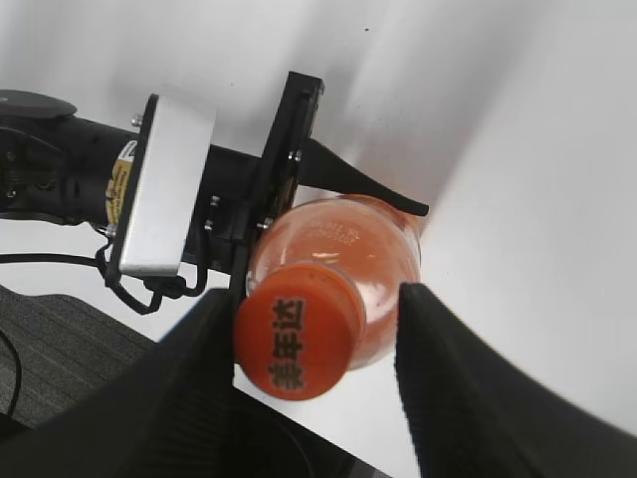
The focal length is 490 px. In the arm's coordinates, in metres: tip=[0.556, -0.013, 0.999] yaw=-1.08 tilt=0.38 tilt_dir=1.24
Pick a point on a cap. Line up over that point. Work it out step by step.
Cap: pixel (300, 340)
Going straight down, the gripper lands at: (316, 322)
Offset right in the picture ≈ -0.001 m
Offset up in the picture ≈ 0.000 m
Picture right, in the arm's axes = (cos(yaw), sin(yaw)) = (cos(-1.08), sin(-1.08)) = (0.471, -0.882)
Picture up, in the arm's axes = (-sin(yaw), cos(yaw)) = (0.882, 0.471)
Move = offset right × picture right + offset up × picture up = -0.001 × (0.471, -0.882) + 0.000 × (0.882, 0.471) = (0.000, 0.001) m
Target = tip + move = (0.556, -0.013) + (0.000, 0.001) = (0.556, -0.012) m
Length of the move = √(0.000² + 0.001²) = 0.001 m
Already lined up (within 0.02 m)? 0.001 < 0.02, so yes
